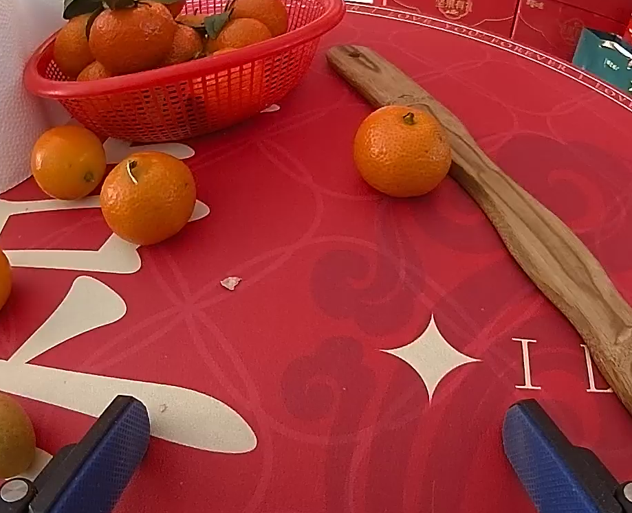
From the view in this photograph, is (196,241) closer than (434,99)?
Yes

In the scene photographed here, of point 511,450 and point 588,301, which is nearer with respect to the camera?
point 511,450

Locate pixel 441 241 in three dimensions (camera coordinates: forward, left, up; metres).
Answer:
(0.153, -0.046, 0.006)

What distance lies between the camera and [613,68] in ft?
2.74

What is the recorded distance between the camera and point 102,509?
0.245ft

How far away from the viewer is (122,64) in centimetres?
16.5

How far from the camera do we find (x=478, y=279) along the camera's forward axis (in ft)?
0.46

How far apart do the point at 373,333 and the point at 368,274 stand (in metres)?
0.02

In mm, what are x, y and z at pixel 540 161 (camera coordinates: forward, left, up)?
(187, -111, 49)

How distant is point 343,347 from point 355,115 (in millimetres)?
127

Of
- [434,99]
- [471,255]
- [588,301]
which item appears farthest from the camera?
[434,99]

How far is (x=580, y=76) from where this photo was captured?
26.2cm

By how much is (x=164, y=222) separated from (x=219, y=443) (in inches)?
3.01

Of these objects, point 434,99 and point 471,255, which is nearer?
point 471,255

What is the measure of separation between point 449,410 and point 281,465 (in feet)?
0.17

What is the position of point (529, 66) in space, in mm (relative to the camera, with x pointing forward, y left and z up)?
(261, -156, 142)

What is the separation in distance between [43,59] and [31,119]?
3.5cm

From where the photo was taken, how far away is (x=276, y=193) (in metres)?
0.17

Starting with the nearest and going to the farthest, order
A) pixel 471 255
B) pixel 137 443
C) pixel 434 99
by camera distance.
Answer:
pixel 137 443
pixel 471 255
pixel 434 99

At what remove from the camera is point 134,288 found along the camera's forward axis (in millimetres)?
141

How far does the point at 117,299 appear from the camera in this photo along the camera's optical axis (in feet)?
0.45

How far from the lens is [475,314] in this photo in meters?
0.13

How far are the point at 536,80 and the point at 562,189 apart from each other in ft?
0.40
